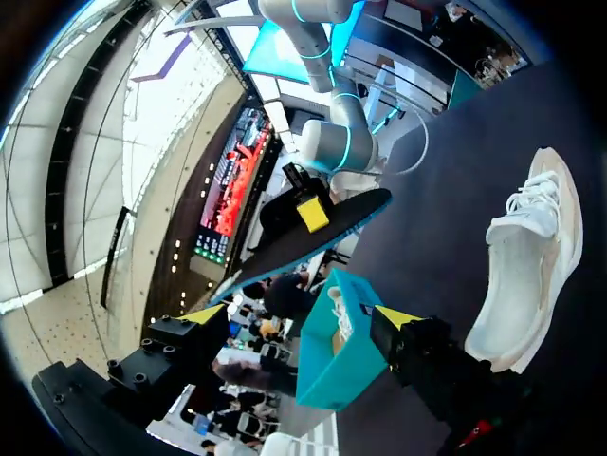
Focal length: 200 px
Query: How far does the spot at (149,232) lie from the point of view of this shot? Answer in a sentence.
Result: Measured from the camera, the spot at (149,232) is 465 centimetres away.
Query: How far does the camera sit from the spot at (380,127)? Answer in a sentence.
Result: The spot at (380,127) appears at a camera distance of 396 centimetres.
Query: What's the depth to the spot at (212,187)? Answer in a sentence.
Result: From the lens, the spot at (212,187) is about 636 centimetres away.
